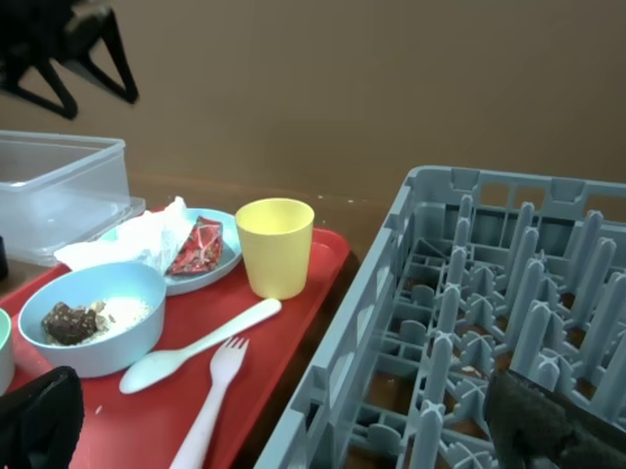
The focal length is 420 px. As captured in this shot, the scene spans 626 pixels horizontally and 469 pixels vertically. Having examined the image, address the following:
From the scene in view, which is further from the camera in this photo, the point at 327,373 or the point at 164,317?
the point at 164,317

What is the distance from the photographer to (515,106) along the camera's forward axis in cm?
53.3

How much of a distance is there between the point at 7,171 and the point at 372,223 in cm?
60.6

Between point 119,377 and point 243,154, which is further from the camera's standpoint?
point 243,154

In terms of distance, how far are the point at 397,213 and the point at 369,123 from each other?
274mm

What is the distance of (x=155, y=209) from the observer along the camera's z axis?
2.038 ft

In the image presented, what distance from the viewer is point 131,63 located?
669 millimetres

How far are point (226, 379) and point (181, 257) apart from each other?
0.581 feet

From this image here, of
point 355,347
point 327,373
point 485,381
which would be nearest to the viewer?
point 327,373

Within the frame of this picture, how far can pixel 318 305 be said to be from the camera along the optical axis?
0.391 metres

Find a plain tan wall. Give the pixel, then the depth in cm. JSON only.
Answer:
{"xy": [393, 90], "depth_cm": 56.7}

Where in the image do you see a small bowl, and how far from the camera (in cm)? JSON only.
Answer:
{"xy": [112, 345], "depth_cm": 31.2}

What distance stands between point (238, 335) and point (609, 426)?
0.327 metres

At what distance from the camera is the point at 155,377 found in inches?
12.62

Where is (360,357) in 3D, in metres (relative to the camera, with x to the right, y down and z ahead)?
(0.030, 0.078, 0.272)

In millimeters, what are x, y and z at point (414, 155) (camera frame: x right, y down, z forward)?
(139, -110, 598)

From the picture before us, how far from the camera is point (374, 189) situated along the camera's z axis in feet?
2.098

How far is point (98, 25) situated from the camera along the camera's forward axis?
33.2 centimetres

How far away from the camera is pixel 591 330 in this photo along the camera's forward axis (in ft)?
1.073
